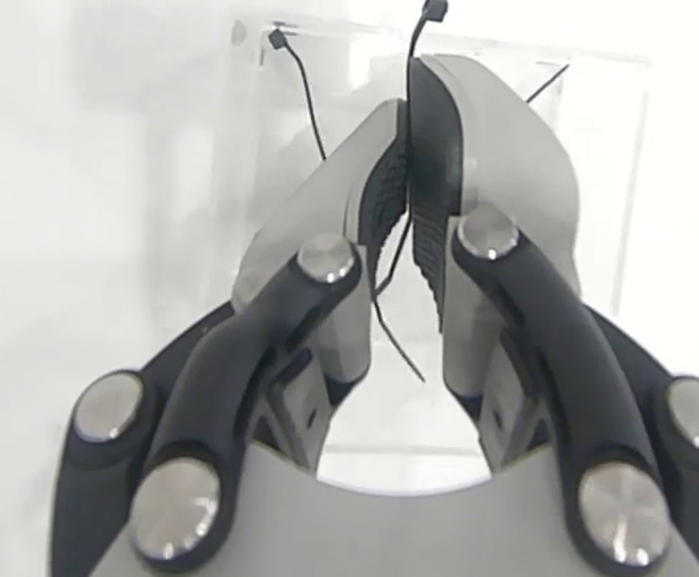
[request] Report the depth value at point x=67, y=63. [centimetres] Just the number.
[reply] 15.3
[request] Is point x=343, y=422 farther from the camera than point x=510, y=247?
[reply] yes
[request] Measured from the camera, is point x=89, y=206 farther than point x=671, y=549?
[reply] yes
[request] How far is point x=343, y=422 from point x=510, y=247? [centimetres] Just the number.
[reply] 12.2
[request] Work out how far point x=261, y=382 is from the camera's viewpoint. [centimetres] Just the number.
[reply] 8.0
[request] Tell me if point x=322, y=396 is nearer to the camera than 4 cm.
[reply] no
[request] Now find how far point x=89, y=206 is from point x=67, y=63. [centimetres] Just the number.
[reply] 3.9
